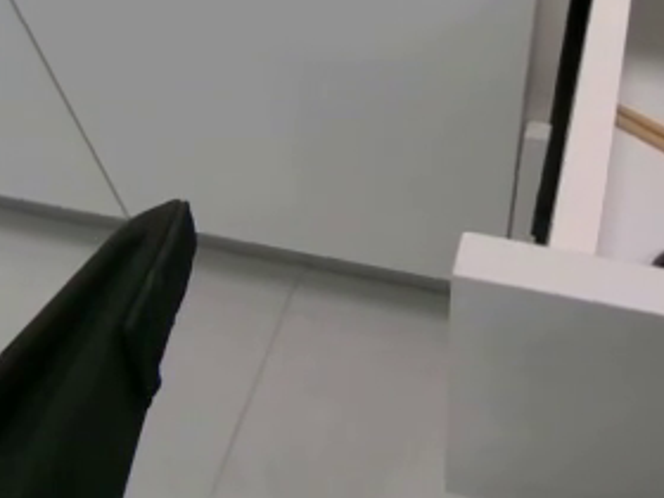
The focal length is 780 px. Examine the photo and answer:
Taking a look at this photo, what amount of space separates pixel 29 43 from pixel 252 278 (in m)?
0.357

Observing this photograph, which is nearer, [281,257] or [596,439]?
[596,439]

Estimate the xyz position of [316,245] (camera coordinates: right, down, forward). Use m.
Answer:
(-0.011, -0.004, 0.747)

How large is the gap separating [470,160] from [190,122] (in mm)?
240

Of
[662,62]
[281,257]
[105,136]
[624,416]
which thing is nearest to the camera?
[624,416]

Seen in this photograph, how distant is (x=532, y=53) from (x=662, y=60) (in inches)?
4.16

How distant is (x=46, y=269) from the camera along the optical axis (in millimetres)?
978

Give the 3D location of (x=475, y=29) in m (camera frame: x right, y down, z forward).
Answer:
(0.095, -0.144, 0.499)

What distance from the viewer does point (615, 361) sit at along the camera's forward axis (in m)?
0.236

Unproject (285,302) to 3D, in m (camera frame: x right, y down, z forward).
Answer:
(-0.048, 0.060, 0.898)

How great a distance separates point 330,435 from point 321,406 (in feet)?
0.113

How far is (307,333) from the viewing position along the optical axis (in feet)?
2.859

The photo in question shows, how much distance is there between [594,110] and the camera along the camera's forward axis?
32.6cm

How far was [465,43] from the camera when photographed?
0.512m

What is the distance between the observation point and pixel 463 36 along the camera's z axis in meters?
0.507

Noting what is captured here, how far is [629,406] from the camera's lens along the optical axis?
264mm

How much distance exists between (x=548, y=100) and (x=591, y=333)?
1.094 feet

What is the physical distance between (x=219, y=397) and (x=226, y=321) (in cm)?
9.3

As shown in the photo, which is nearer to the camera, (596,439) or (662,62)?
(596,439)

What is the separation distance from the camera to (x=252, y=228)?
0.764 meters

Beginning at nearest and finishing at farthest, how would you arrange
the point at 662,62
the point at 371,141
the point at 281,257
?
the point at 662,62 → the point at 371,141 → the point at 281,257

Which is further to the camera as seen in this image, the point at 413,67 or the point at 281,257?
the point at 281,257

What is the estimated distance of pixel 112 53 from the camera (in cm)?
64.2
